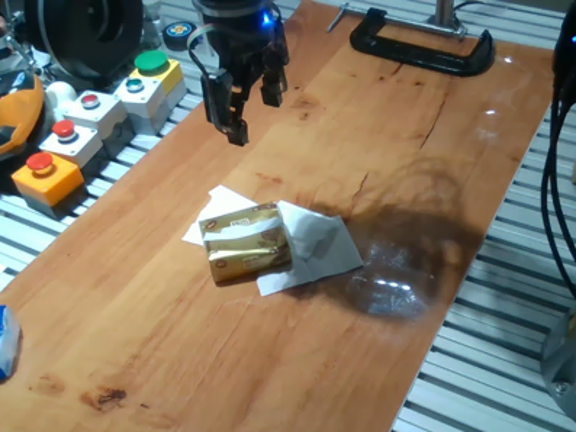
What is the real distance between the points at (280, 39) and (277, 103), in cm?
8.5
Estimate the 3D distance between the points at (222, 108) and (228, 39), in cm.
7.3
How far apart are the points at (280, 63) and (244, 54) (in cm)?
11.2
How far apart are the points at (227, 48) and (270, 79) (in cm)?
11.9
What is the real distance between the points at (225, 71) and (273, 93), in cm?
12.1
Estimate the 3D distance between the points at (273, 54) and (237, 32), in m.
0.136
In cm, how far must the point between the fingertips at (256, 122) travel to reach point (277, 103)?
4.4
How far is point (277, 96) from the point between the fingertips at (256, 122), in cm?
4.6
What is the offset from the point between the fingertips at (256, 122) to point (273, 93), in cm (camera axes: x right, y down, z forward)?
2.1, -4.0, 1.2
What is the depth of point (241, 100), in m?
0.768
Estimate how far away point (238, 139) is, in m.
0.806
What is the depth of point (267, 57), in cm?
78.2
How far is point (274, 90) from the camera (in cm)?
85.1
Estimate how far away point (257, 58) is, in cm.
77.8
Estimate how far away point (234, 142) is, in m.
0.805
